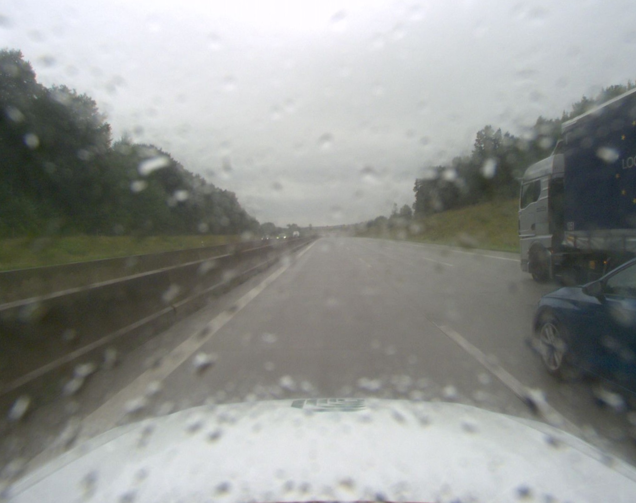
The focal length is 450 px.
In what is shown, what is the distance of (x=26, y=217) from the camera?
5658 centimetres

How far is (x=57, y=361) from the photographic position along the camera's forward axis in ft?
15.0

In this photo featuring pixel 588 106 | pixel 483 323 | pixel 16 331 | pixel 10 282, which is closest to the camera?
pixel 16 331

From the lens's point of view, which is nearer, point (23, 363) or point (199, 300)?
point (23, 363)

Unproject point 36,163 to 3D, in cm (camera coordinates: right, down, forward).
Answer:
(-4015, -1246, 6365)

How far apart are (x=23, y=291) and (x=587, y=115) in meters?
12.1

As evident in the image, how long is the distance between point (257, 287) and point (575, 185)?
8.54m

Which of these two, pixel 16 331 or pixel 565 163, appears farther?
pixel 565 163

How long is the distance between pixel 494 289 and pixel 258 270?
28.6 feet

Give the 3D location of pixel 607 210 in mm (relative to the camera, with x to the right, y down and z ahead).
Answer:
(6014, -846, 9286)

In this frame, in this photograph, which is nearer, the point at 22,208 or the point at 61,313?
the point at 61,313

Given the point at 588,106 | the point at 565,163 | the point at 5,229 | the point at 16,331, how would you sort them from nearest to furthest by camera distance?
the point at 16,331 < the point at 588,106 < the point at 565,163 < the point at 5,229

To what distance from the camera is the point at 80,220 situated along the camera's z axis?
7344 centimetres

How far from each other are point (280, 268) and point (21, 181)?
215ft

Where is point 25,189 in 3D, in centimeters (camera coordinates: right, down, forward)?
(-4456, -932, 6823)

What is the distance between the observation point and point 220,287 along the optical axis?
10.5 metres

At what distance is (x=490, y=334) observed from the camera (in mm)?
6459

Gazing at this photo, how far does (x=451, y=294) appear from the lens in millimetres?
10463

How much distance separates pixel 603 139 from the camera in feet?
30.7

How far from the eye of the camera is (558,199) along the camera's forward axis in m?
11.2

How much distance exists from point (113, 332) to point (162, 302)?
1771 mm

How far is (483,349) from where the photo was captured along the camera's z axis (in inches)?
222

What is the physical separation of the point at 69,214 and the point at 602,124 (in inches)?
3170
